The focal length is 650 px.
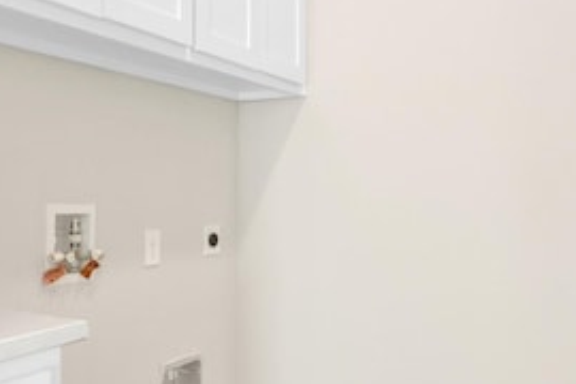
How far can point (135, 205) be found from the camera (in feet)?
6.46

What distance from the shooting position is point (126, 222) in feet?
6.34

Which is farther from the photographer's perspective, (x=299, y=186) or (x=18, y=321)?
(x=299, y=186)

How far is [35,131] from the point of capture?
1.62 metres

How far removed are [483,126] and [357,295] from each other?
28.7 inches

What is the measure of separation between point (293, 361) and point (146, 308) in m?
0.70

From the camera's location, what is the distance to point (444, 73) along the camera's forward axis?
2.24 metres

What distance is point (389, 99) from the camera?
233 cm

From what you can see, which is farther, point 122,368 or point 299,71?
point 299,71

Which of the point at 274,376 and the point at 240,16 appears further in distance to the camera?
the point at 274,376

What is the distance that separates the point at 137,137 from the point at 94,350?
2.12 feet

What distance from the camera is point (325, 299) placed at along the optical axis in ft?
7.98

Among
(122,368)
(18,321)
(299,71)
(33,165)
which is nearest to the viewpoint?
(18,321)

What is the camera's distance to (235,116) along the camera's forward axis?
255cm

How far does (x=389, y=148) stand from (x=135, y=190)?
0.91 metres

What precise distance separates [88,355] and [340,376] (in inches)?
38.9

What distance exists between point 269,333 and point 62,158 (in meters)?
1.16

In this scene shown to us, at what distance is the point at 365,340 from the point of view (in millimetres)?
2364

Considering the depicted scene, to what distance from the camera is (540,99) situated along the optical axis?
83.6 inches

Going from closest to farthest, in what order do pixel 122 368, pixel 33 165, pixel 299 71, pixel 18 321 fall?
1. pixel 18 321
2. pixel 33 165
3. pixel 122 368
4. pixel 299 71

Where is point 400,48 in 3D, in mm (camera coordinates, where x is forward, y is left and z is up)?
(2310, -382, 503)

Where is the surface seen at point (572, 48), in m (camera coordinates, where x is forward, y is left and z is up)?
(2.08, -0.87, 0.44)

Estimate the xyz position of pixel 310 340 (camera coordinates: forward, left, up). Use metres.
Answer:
(2.45, -0.07, -0.55)
